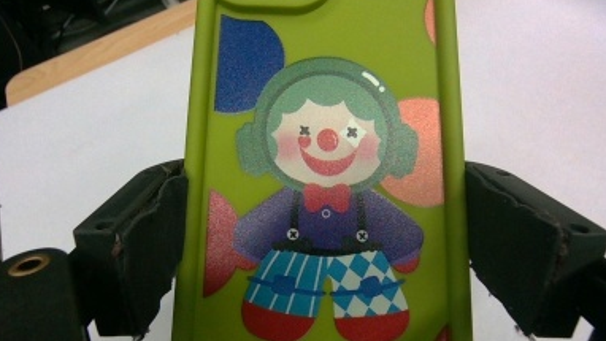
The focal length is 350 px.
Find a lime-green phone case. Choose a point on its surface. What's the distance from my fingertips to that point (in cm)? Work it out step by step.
Where the fingertips would meet: at (318, 193), depth ≈ 11.4 cm
Lime-green phone case: at (322, 276), depth ≈ 7.9 cm
Forward = object depth - fingertip depth = 7.9 - 11.4 = -3.5 cm
Right of the fingertips ≈ -0.2 cm
Down from the fingertips ≈ 1.7 cm
Distance = sqrt(forward^2 + right^2 + down^2) = sqrt((-3.5)^2 + (-0.2)^2 + 1.7^2) = 3.9 cm
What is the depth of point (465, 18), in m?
0.32
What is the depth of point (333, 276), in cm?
7.9
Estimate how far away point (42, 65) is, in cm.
41.1
